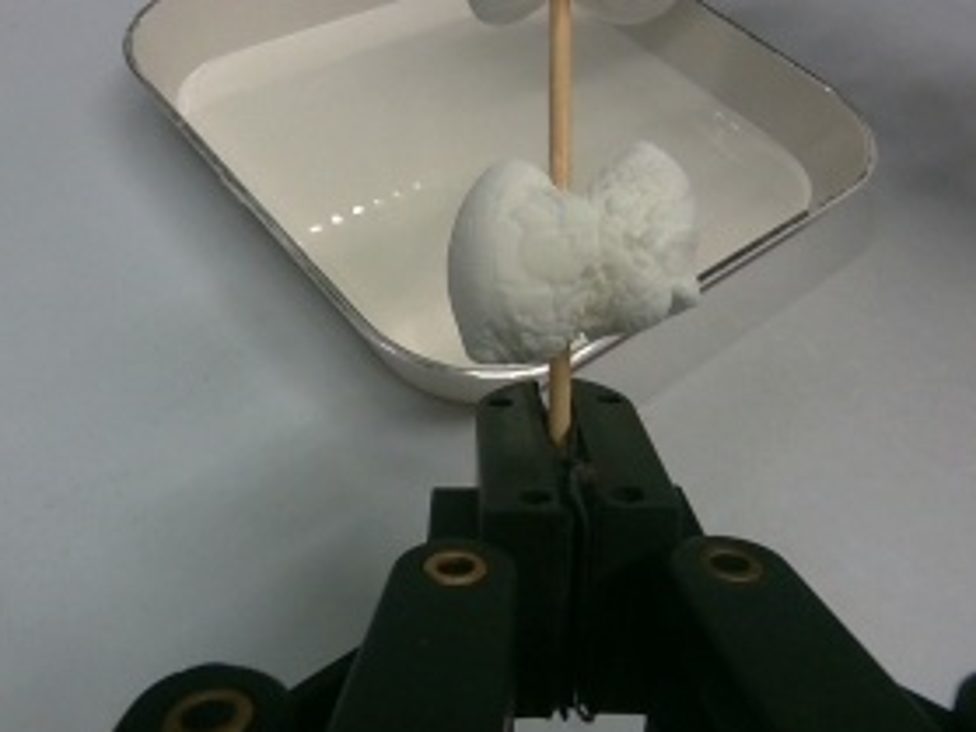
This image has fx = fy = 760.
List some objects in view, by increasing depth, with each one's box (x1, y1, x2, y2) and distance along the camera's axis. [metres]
1. white marshmallow: [448, 144, 700, 364]; 0.105 m
2. white metal tray: [126, 0, 875, 399]; 0.198 m

